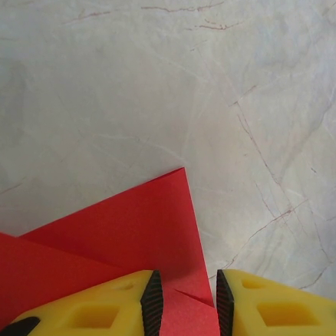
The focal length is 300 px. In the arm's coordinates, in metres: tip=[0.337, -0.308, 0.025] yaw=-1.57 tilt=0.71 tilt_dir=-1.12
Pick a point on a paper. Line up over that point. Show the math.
Paper: pixel (135, 231)
Going straight down, the gripper lands at: (176, 277)
Error right in the picture ≈ -0.014 m
Error up in the picture ≈ 0.019 m
Picture right, in the arm's axes = (cos(yaw), sin(yaw)) = (cos(-1.57), sin(-1.57)) = (0.001, -1.000)
Picture up, in the arm's axes = (-sin(yaw), cos(yaw)) = (1.000, 0.001)
Move = error right * picture right + error up * picture up = -0.014 * (0.001, -1.000) + 0.019 * (1.000, 0.001) = (0.019, 0.014) m
Target = tip + move = (0.337, -0.308) + (0.019, 0.014) = (0.356, -0.294) m
Distance to move = sqrt(0.019^2 + 0.014^2) = 0.024 m
Already lined up (within 0.02 m)? 0.024 >= 0.02, so no
